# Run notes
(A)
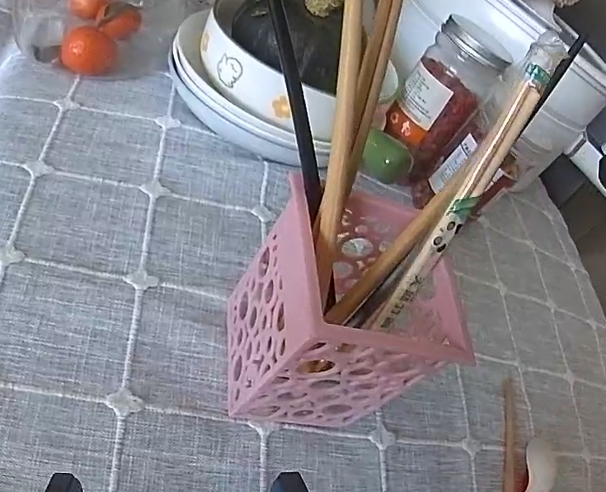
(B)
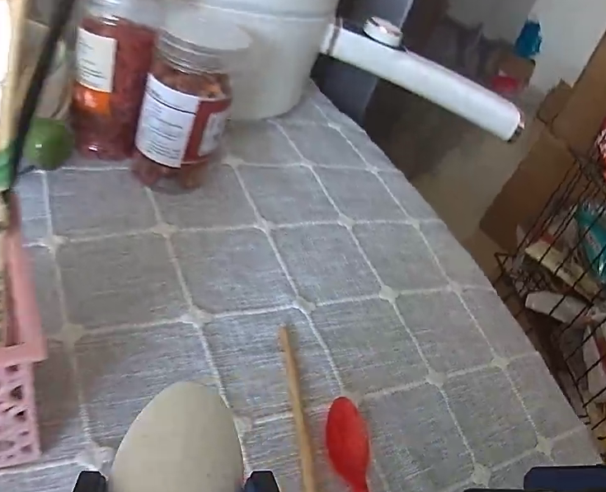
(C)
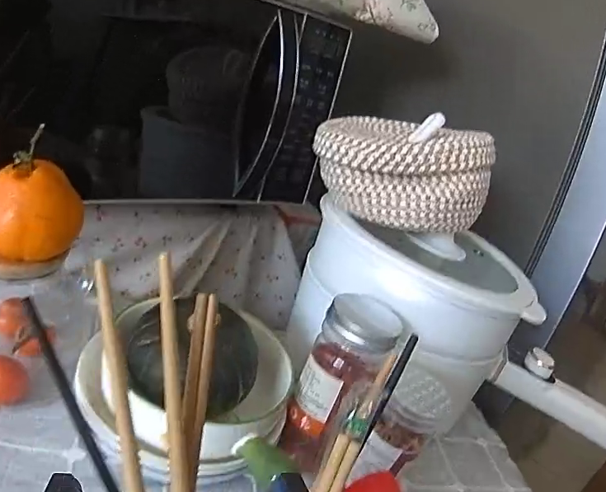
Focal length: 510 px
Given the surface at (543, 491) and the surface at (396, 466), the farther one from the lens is the surface at (543, 491).
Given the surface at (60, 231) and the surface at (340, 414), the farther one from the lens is the surface at (340, 414).
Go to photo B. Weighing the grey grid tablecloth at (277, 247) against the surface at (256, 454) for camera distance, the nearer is the surface at (256, 454).
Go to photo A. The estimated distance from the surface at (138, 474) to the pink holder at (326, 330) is 11 centimetres.
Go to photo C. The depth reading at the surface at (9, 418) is 33 centimetres.
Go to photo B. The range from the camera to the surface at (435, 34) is 68 centimetres.
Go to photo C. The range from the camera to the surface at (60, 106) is 42 centimetres.
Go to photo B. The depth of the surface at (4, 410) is 15 centimetres.
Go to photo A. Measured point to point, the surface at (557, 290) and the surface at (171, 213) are 38 centimetres apart.
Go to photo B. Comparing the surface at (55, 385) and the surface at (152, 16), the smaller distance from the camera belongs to the surface at (55, 385).
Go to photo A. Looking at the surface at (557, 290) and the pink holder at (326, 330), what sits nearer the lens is the pink holder at (326, 330).
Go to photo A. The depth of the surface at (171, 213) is 30 centimetres.
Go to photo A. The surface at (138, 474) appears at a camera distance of 20 centimetres.
